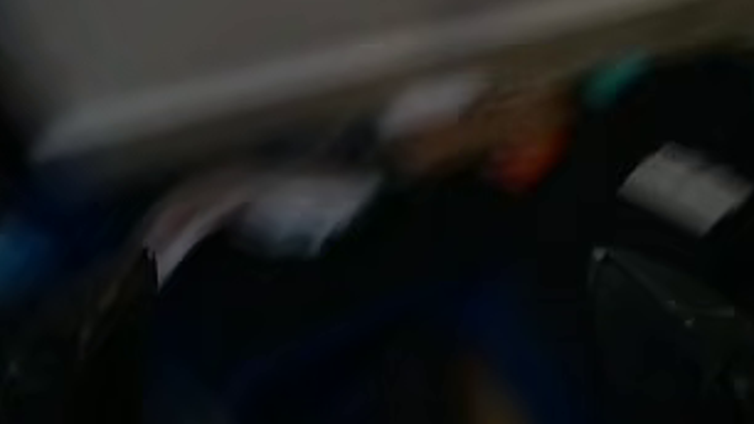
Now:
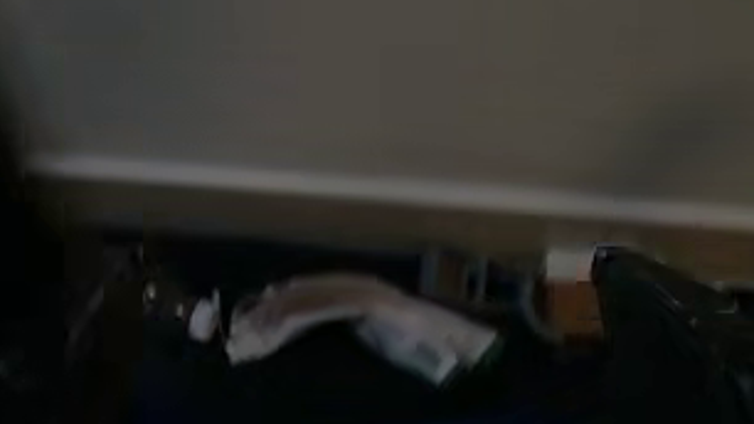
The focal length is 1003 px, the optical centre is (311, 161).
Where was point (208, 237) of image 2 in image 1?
[89, 186]
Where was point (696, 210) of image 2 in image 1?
[501, 21]
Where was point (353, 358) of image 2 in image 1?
[252, 246]
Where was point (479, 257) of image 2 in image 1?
[337, 121]
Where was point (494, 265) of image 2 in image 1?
[351, 124]
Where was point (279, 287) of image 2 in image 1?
[166, 204]
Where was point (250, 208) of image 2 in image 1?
[117, 144]
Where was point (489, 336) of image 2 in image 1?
[359, 189]
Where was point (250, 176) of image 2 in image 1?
[108, 113]
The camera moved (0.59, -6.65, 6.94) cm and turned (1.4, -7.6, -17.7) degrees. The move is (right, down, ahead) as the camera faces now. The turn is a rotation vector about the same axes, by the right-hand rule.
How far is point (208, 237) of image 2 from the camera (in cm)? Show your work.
Match in image 1: (89, 186)
Lens distortion: small
Without the rotation = (89, 186) rotated by (-1.4, 7.6, 17.7) degrees = (222, 162)
Shift in y = 162 - 237 = -75 px
Pixels from centre = 162 - 161 = 1 px
Depth = (focal length * move down - pixels from centre * move ahead) / shift = (1003 * (-6.65) - 1 * 6.94) / (-75) = (-6669.95 - 6.94) / (-75) = -6676.89 / (-75) = 89.0 cm
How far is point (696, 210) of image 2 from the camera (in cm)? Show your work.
Match in image 1: (501, 21)
Lens distortion: small
Without the rotation = (501, 21) rotated by (-1.4, 7.6, 17.7) degrees = (672, 128)
Shift in y = 128 - 210 = -82 px
Pixels from centre = 128 - 161 = -33 px
Depth = (focal length * move down - pixels from centre * move ahead) / shift = (1003 * (-6.65) - (-33) * 6.94) / (-82) = (-6669.95 - (-229.02)) / (-82) = -6440.93 / (-82) = 78.5 cm
